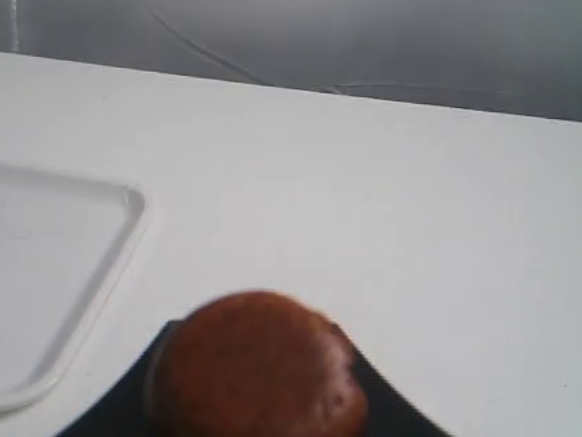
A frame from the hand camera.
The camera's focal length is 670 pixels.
Prompt: In the actual world, the spot at pixel (37, 165) is how far from the pestle at (255, 397)? I need it in centimeters.
Response: roughly 42.2 cm

Prompt: How far does the spot at pixel (413, 255) sit from the spot at pixel (339, 2)? I need it in centimeters.
Response: Best guess: 31.8 cm.

Prompt: Looking at this photo, what's the depth of the pestle at (255, 397)? I need it in centimeters.
Response: Roughly 7.5 cm from the viewpoint.

Prompt: Depth reading at the spot at pixel (413, 255)? I need it in centimeters.
Response: Looks like 43.3 cm.

